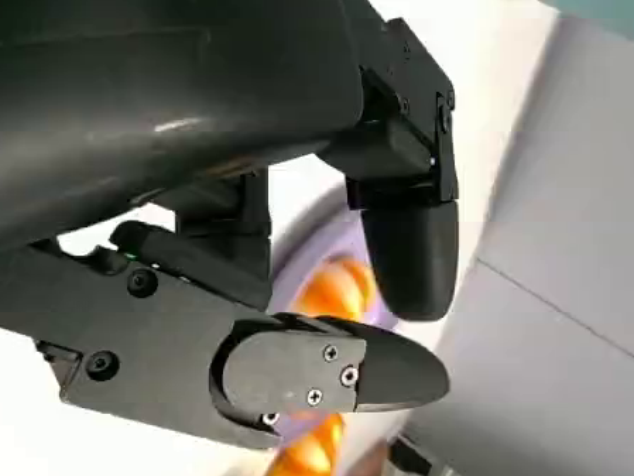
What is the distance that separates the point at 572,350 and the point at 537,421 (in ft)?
0.40

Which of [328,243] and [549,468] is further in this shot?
[549,468]

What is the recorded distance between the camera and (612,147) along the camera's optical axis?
0.49 meters

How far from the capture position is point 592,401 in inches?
23.19

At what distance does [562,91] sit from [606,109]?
1.71 inches

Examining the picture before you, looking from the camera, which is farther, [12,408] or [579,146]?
[579,146]

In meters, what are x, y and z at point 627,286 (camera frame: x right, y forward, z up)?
(0.307, 0.520, -0.047)

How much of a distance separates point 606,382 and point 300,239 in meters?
0.45

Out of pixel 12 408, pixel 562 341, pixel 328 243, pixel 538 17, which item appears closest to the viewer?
pixel 12 408

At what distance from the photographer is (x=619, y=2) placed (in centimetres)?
28.5

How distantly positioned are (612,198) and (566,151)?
6.1 cm

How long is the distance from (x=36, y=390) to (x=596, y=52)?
1.591ft

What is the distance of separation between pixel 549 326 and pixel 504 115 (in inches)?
9.74

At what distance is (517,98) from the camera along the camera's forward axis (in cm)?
50.1

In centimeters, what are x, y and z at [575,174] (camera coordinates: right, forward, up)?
(24.9, 51.8, 6.2)

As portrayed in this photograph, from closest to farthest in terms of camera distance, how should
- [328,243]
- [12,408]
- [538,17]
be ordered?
[12,408] → [328,243] → [538,17]

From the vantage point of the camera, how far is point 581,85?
48.8cm

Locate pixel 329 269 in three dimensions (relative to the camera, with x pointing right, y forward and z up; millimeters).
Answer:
(8, 319, -18)

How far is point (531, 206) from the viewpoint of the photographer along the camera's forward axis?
559 mm

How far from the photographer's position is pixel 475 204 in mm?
558

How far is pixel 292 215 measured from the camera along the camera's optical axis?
0.29m

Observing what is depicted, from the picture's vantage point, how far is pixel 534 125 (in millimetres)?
529
